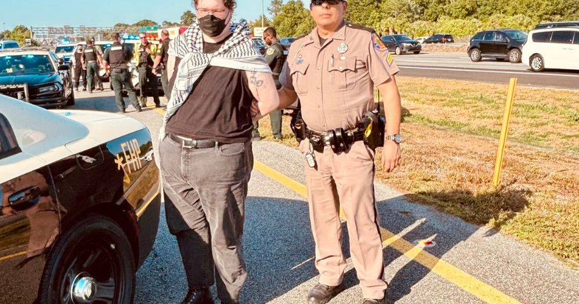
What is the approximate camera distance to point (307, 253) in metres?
4.26

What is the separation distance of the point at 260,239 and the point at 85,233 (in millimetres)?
2064

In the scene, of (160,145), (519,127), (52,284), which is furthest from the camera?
(519,127)

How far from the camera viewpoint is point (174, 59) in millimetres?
3044

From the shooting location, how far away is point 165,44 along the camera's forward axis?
40.3ft

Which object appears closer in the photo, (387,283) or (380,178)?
(387,283)

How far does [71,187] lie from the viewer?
255 centimetres

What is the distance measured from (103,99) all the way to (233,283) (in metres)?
14.3

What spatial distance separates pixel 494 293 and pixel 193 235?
1935 mm

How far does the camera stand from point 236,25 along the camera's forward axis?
3.02 m

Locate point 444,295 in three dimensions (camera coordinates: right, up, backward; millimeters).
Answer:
(973, -905, -3571)

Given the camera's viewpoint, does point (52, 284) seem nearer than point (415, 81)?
Yes

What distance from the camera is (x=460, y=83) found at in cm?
1860

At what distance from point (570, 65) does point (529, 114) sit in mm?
11302

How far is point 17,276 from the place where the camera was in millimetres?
2210

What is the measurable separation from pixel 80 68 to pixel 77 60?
67 cm

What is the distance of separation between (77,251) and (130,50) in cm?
1115

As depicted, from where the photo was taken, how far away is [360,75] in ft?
10.6

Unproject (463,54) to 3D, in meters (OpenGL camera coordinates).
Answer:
(13.18, 7.46, -42.73)

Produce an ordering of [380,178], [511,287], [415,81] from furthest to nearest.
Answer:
[415,81]
[380,178]
[511,287]

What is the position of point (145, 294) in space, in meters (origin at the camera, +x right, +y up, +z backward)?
(-0.92, -0.91, -3.54)

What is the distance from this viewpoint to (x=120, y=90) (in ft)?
41.4

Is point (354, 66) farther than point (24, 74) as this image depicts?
No
